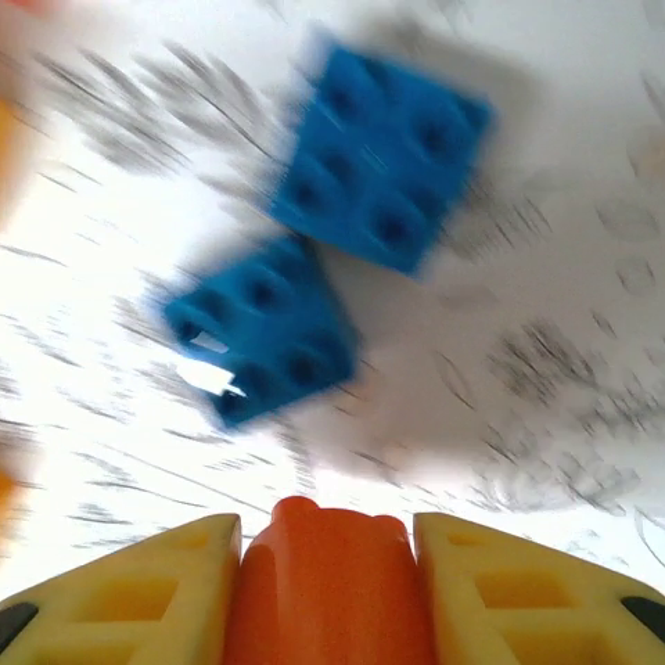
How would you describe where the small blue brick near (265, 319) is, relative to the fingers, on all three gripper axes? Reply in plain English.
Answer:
11 mm left, 31 mm up and 24 mm forward, relative to the hand.
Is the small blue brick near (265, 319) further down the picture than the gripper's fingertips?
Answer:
No.
